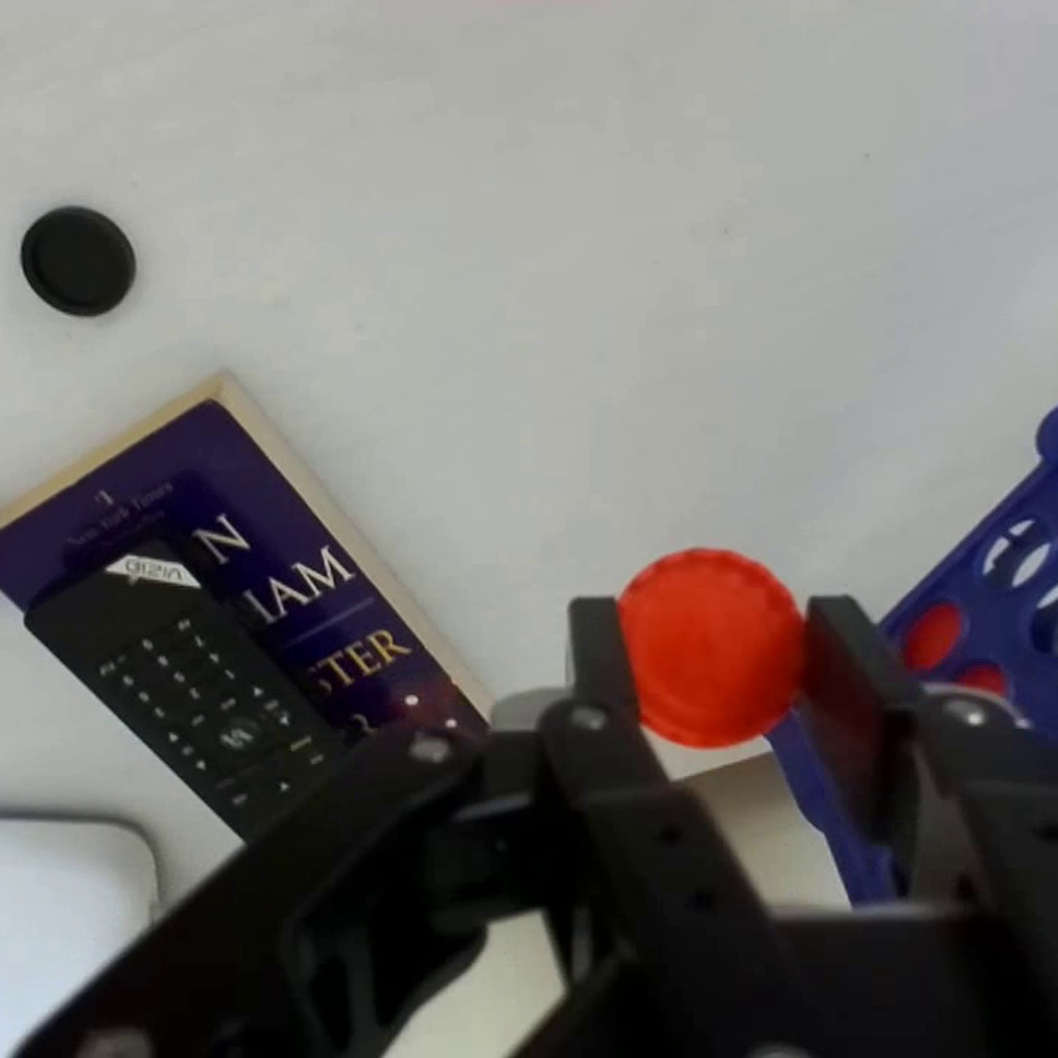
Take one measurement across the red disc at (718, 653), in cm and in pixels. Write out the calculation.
Physical size ≈ 2.9 cm
Endpoints: (697, 550), (737, 741)
Size in the image = √((737 - 697)² + (741 - 550)²) = 195 px
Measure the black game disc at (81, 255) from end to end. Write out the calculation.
Physical size ≈ 3.2 cm
Endpoints: (44, 301), (110, 222)
Size in the image = √((110 - 44)² + (301 - 222)²) = 103 px
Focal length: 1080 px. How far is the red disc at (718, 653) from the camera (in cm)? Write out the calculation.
Depth = focal length · physical size / size in the image = 1080 · 2.9 / 195 = 16.1 cm
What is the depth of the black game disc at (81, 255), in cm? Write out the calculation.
Depth = focal length · physical size / size in the image = 1080 · 3.2 / 103 = 33.6 cm
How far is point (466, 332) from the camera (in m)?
0.343
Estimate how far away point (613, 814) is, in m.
0.100
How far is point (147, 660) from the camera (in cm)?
31.2
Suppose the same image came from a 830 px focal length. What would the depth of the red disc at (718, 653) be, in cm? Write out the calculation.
Depth = focal length · physical size / size in the image = 830 · 2.9 / 195 = 12.3 cm
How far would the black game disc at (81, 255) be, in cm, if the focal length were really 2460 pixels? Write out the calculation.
Depth = focal length · physical size / size in the image = 2460 · 3.2 / 103 = 76.4 cm
